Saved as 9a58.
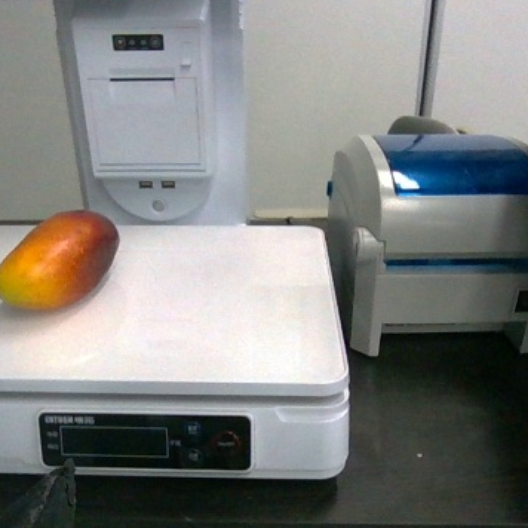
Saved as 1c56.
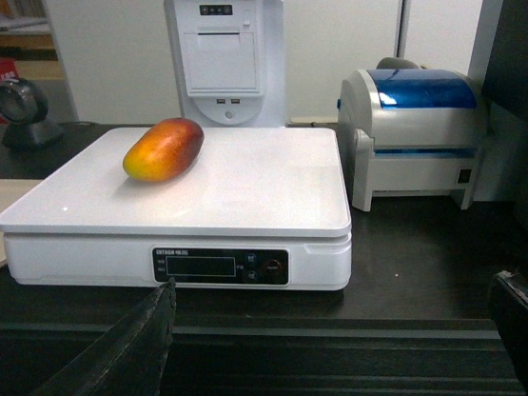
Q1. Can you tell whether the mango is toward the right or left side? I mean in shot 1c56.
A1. left

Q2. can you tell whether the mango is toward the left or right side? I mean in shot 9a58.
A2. left

